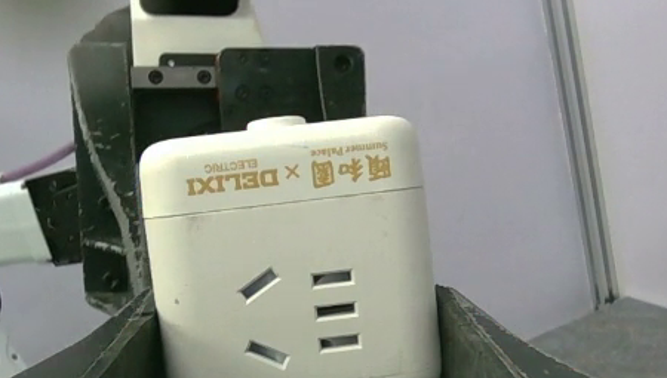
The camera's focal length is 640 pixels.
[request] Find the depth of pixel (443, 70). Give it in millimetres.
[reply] 922 millimetres
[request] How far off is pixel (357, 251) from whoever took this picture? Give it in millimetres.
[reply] 123 millimetres
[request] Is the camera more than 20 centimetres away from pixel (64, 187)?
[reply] Yes
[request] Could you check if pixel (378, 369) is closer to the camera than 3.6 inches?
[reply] No
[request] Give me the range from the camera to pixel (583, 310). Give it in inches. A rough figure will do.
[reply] 41 inches
